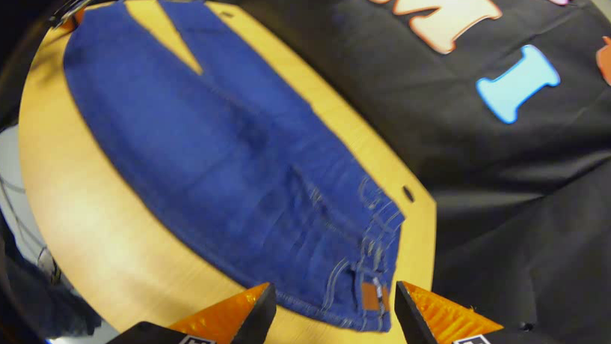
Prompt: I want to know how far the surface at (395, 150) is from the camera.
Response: approx. 27.7 inches

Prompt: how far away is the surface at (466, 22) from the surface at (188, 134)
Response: approx. 27.1 inches

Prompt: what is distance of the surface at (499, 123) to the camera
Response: approx. 19.9 inches

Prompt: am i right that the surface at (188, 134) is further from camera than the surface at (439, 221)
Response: no

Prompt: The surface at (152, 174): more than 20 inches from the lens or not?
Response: no

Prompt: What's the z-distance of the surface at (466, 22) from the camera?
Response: approx. 15.8 inches

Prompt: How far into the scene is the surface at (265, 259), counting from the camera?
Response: approx. 9.4 inches

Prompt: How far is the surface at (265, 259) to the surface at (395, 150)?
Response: approx. 23.4 inches

